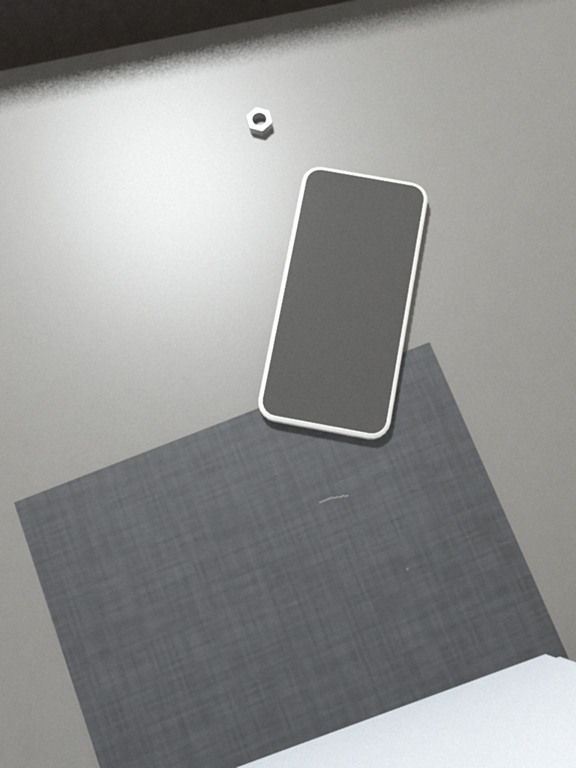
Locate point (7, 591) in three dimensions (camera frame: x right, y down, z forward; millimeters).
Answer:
(-146, 108, 447)

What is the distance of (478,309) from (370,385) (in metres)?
0.077

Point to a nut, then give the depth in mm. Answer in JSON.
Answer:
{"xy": [259, 115], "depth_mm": 498}

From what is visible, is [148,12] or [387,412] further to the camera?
[148,12]

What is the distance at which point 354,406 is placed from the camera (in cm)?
45.7

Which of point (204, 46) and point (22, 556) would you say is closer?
point (22, 556)

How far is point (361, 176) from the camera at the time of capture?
0.483m

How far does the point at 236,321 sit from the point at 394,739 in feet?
0.750

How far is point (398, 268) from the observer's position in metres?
0.472

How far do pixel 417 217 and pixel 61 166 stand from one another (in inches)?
8.12

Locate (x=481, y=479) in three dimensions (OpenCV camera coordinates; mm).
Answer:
(103, 51, 457)

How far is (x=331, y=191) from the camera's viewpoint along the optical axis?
482mm

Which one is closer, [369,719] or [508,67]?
[369,719]

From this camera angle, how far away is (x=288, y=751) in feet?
1.386

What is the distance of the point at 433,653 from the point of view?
43.9cm

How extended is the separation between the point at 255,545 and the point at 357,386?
0.328 feet

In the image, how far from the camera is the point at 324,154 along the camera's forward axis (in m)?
0.496

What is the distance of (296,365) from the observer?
0.461m
